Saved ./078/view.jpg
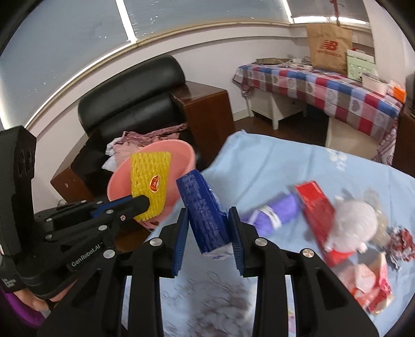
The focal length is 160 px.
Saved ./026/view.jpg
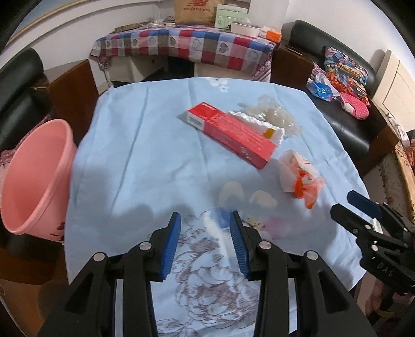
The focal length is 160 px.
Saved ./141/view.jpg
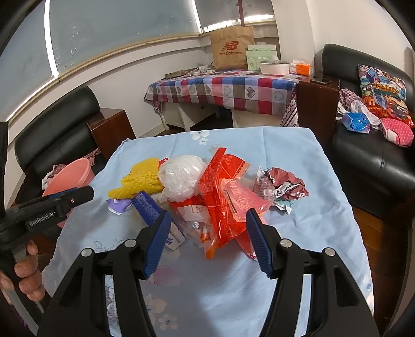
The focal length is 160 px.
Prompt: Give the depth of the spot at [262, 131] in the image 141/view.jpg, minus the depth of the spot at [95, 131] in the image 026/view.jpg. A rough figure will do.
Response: 13 cm.

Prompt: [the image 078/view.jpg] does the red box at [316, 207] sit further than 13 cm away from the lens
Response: Yes.

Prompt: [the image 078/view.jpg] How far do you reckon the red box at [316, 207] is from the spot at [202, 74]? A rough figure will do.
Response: Approximately 132 cm.

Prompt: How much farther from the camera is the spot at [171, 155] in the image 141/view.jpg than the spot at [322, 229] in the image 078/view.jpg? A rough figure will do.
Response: 19 cm.

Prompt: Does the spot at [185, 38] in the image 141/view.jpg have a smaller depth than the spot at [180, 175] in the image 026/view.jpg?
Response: No.

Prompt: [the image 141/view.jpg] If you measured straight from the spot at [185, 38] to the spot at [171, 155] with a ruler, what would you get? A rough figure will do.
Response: Approximately 168 cm.

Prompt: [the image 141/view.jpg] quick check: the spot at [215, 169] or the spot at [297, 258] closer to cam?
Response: The spot at [297, 258].

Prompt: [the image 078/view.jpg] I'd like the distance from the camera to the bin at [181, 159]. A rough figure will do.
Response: Approximately 43 cm.

